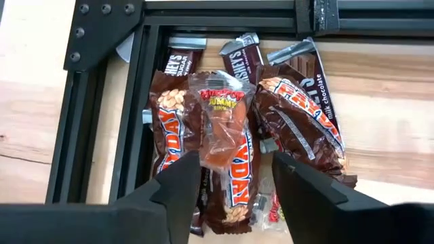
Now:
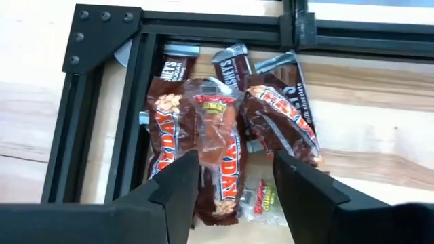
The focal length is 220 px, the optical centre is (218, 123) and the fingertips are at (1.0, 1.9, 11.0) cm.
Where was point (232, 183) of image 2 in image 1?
[244, 188]
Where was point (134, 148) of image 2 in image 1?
[138, 148]
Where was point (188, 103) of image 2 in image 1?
[193, 99]
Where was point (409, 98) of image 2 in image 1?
out of view
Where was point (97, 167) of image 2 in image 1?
[101, 168]
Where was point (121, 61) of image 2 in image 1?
[123, 56]
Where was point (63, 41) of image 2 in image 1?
[64, 38]
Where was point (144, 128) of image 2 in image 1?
[148, 127]
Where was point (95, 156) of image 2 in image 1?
[99, 157]
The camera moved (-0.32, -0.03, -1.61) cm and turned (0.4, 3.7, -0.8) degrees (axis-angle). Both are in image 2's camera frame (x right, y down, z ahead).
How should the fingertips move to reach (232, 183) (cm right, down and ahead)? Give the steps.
Same point in image 1: (244, 188)
Lens distortion: small
With the camera's turn undone = (244, 188) rotated by (-0.4, -3.7, 0.8) degrees = (229, 190)
Shift in y = 190 - 183 = 7 px, too small to triangulate
Estimated depth ~ 15.2 cm
Right of the camera = (x - centre x) * depth / focal length = (232 - 218) * 15.2 / 220 = 1.0 cm
Down from the camera = (y - centre y) * depth / focal length = (183 - 123) * 15.2 / 220 = 4.1 cm
From the fingertips = (right, down, depth) - fingertips = (1.0, 4.1, 15.2) - (1.0, 1.9, 11.0) = (0.0, 2.2, 4.2) cm
Would the fingertips close on that exact spot? no
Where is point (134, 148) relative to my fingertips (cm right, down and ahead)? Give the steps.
Same point in image 1: (138, 148)
Lens distortion: small
With the camera's turn undone = (138, 148) rotated by (-0.4, -3.7, 0.8) degrees = (121, 149)
Shift in x = 121 - 134 = -13 px
Pixels from centre = 121 - 218 = -97 px
Depth = (focal length * move right - pixels from centre * move ahead) / shift = (220 * (-0.32) - (-97) * (-1.61)) / (-13) = (-70.4 - 156.17) / (-13) = -226.57 / (-13) = 17.4 cm
Right of the camera = (x - centre x) * depth / focal length = (134 - 218) * 17.4 / 220 = -6.6 cm
Down from the camera = (y - centre y) * depth / focal length = (148 - 123) * 17.4 / 220 = 2.0 cm
From the fingertips = (right, down, depth) - fingertips = (-6.6, 2.0, 17.4) - (1.0, 1.9, 11.0) = (-7.6, 0.1, 6.4) cm
Would the fingertips close on that exact spot? no
